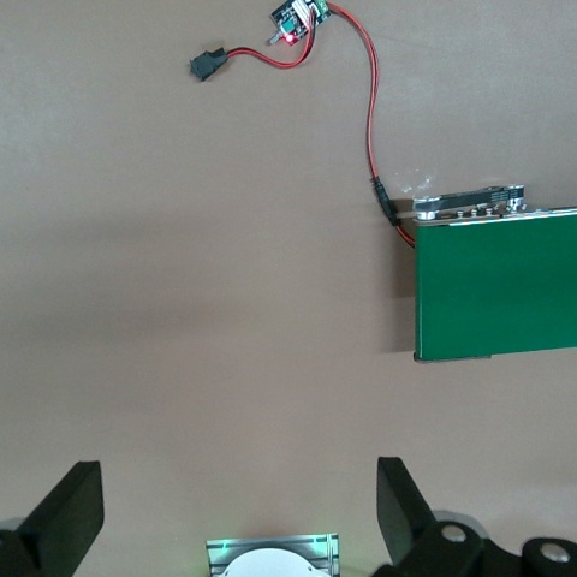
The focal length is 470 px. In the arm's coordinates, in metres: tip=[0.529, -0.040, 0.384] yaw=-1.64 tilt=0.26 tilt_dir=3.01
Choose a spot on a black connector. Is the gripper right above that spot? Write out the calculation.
Black connector: at (204, 65)
Going straight down, the gripper lands at: (267, 232)
Error right in the picture ≈ -0.059 m
Error up in the picture ≈ 0.174 m
Picture right, in the arm's axes = (cos(yaw), sin(yaw)) = (cos(-1.64), sin(-1.64)) = (-0.069, -0.998)
Picture up, in the arm's axes = (-sin(yaw), cos(yaw)) = (0.998, -0.069)
Move = error right × picture right + error up × picture up = -0.059 × (-0.069, -0.998) + 0.174 × (0.998, -0.069) = (0.178, 0.047) m
Goal = tip + move = (0.529, -0.040) + (0.178, 0.047) = (0.707, 0.007) m
Length of the move = √(0.178² + 0.047²) = 0.184 m
Lined up (within 0.02 m)? 0.184 ≥ 0.02, so no
